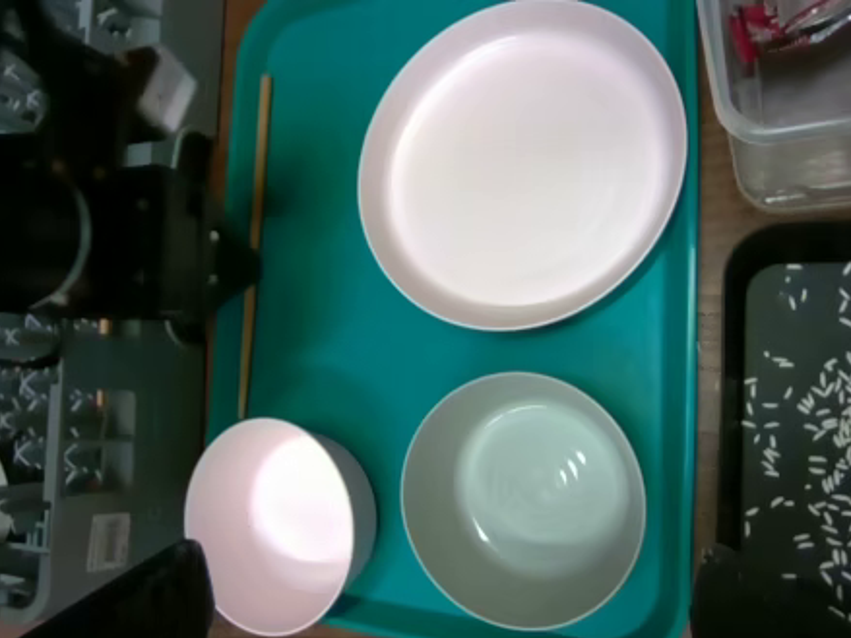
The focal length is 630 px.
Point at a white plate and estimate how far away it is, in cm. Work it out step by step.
Pixel: (524, 161)
Endpoints: (361, 164), (685, 164)
Size in pixels = 685 - 361 = 324 px
Physical size ~ 18.6 cm
Distance from the camera = focal length * physical size / size in pixels = 630 * 18.6 / 324 = 36.2 cm
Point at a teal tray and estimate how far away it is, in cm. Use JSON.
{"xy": [361, 359], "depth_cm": 39.5}
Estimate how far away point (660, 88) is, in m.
0.322
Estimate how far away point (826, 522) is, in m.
0.285
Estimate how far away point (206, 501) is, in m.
0.385
